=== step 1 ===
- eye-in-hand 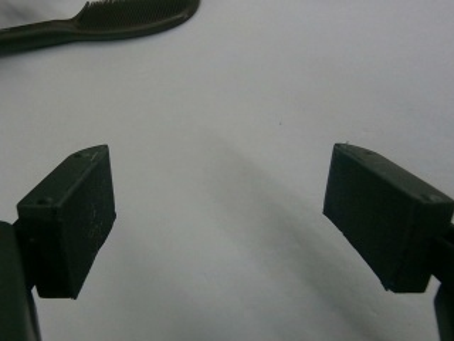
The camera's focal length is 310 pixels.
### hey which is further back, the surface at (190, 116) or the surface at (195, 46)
The surface at (195, 46), it's more distant.

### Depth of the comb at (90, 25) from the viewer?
About 9.4 inches from the camera.

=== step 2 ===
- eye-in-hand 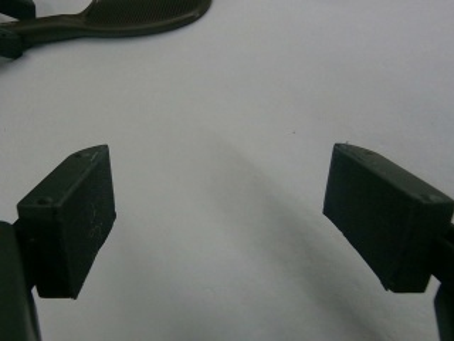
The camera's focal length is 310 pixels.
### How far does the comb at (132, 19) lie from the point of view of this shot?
Depth: 8.9 inches.

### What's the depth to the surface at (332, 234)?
The depth is 5.4 inches.

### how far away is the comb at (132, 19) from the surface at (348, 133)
I'd say 7.0 inches.

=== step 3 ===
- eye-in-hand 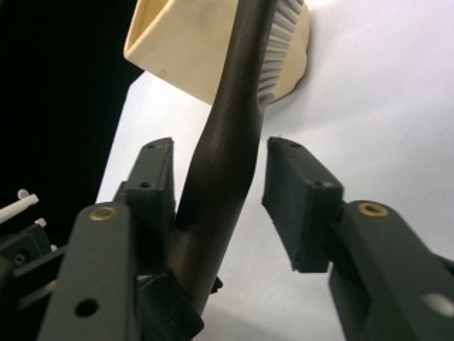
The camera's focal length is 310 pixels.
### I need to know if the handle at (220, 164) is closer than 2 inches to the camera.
Nope.

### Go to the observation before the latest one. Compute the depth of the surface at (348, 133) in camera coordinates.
It's roughly 6.2 inches from the lens.

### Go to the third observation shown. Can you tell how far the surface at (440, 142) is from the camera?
The camera is 5.9 inches from the surface at (440, 142).

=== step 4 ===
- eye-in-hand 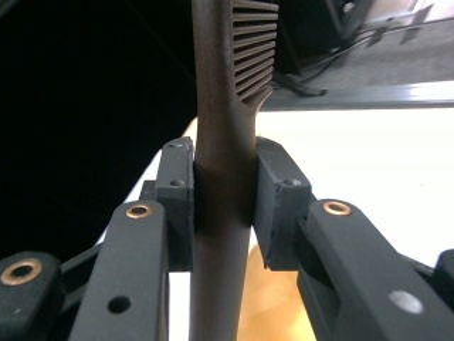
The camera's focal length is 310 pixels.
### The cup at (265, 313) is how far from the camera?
Around 8.6 inches.

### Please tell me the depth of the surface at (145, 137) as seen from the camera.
Depth: 51.0 inches.

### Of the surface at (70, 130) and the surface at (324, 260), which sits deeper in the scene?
The farther one is the surface at (70, 130).

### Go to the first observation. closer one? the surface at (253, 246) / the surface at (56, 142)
That's the surface at (253, 246).

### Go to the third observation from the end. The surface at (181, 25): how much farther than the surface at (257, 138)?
Roughly 2.2 inches farther from the camera.

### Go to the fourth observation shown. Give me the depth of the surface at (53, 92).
It's 39.6 inches away.

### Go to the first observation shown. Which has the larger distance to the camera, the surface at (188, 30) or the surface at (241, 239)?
The more distant is the surface at (188, 30).

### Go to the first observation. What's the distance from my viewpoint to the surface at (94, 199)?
Approximately 3.3 inches.

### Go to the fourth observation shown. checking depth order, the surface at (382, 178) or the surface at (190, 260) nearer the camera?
Going with the surface at (190, 260).

